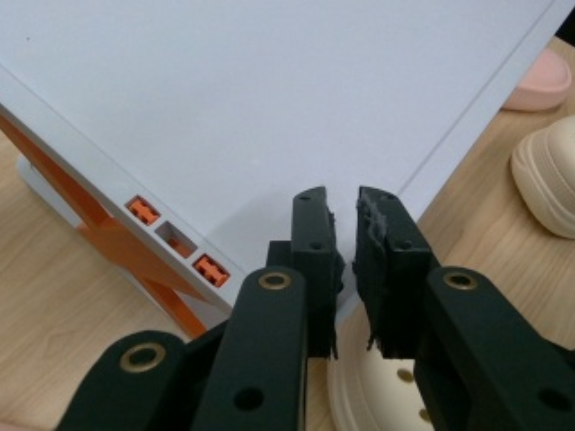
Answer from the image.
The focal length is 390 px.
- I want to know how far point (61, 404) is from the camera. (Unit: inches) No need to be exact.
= 9
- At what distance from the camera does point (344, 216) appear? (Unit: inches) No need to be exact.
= 4
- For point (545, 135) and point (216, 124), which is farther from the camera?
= point (545, 135)
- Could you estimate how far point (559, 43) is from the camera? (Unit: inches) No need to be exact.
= 18
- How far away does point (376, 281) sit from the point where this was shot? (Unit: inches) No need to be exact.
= 3
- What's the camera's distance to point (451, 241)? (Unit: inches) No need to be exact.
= 12
